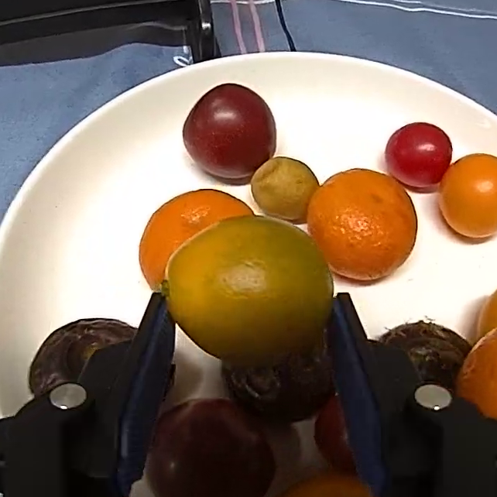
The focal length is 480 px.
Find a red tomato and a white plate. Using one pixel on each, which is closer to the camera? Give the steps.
Red tomato: pixel (416, 153), depth: about 20.7 cm
White plate: pixel (63, 262), depth: about 17.8 cm
Compare the depths: 17.8 < 20.7
Answer: white plate
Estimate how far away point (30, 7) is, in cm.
25.2
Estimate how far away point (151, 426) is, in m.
0.085
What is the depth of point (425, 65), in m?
0.301
